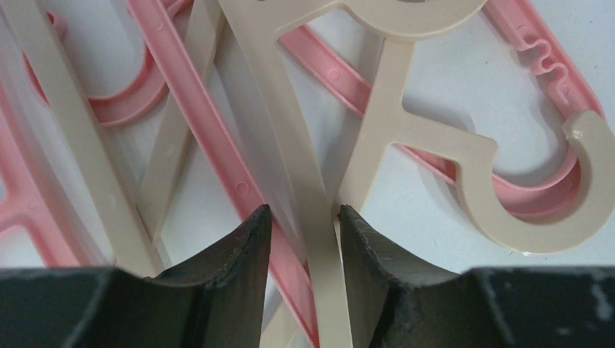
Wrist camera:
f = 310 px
camera range to the surface at (499,83):
165 mm
the surface at (530,177) z distance from camera:
165 mm
spatial distance the surface at (277,101) to the surface at (499,83):
119 mm
viewer distance to the surface at (11,97):
169 mm
